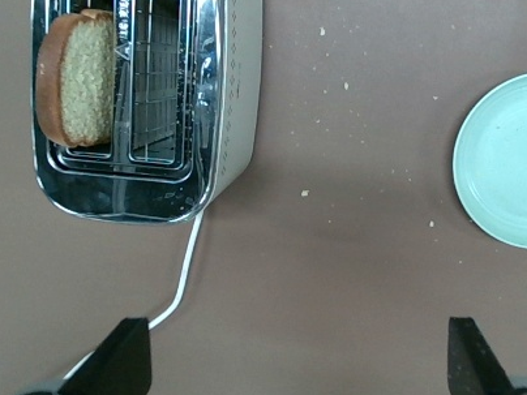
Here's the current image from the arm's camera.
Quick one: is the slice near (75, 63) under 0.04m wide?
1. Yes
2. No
2

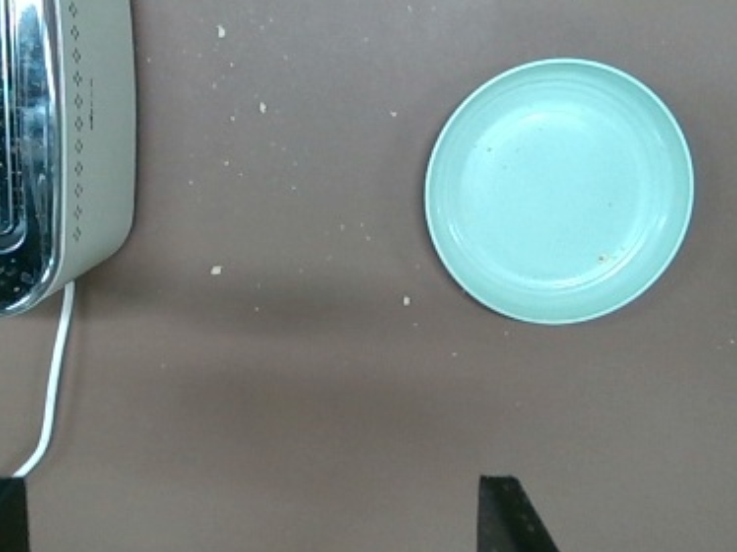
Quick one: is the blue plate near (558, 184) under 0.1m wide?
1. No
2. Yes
1

